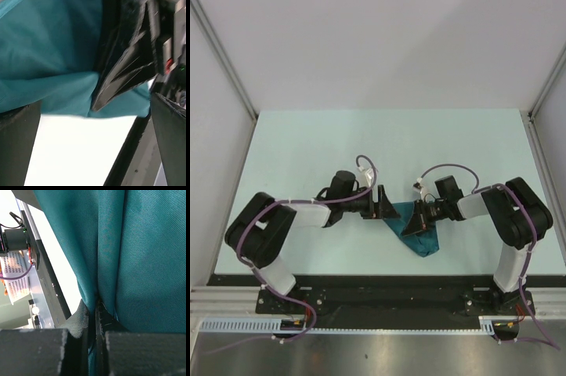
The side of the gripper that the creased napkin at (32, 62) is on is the left.
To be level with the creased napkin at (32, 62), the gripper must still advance 3.9 centimeters.
